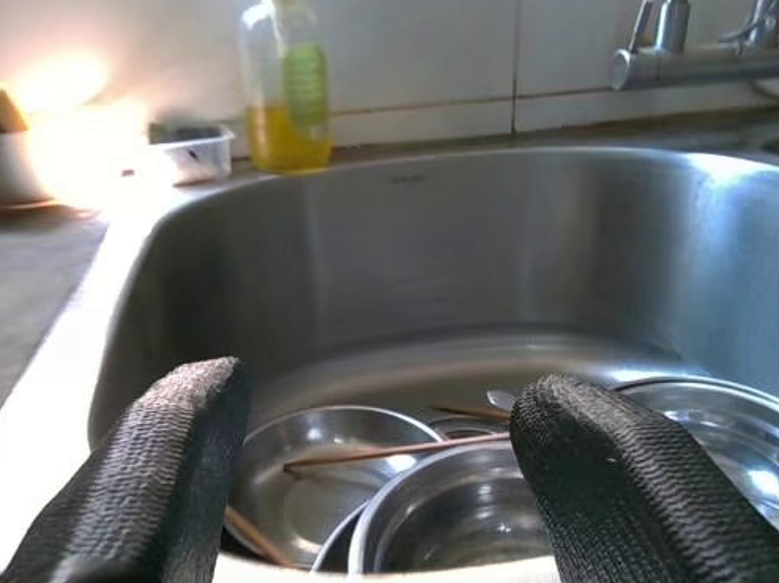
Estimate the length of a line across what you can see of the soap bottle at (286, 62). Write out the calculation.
True span ≈ 6.6 cm
Edge pixels: (243, 66), (325, 60)
Apparent span = √((325 − 243)² + (66 − 60)²) = 82 px
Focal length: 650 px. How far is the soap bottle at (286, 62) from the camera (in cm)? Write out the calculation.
Depth = focal length × true span ÷ apparent span = 650 × 6.6 ÷ 82 = 52.3 cm
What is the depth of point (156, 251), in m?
0.40
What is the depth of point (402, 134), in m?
0.61
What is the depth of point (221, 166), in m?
0.52
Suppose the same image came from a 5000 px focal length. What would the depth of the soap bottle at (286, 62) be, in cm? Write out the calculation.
Depth = focal length × true span ÷ apparent span = 5000 × 6.6 ÷ 82 = 402.4 cm
